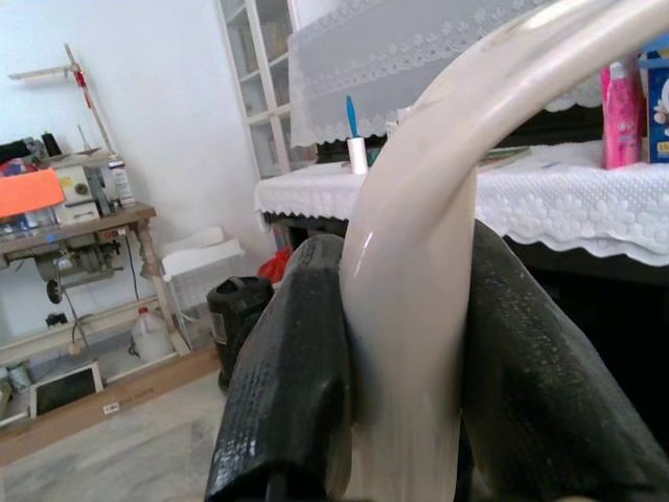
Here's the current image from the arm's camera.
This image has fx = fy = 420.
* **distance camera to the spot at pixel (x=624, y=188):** 56.8 cm
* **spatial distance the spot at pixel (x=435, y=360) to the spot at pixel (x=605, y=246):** 64.7 cm
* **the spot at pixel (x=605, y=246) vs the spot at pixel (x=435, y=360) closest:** the spot at pixel (x=435, y=360)
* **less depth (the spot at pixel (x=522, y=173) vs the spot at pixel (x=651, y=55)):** the spot at pixel (x=651, y=55)
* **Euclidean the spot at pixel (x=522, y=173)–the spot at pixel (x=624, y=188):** 17.9 cm
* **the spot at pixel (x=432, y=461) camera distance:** 7.5 cm
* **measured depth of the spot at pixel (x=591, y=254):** 62.9 cm
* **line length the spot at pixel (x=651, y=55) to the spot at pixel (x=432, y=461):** 72.4 cm
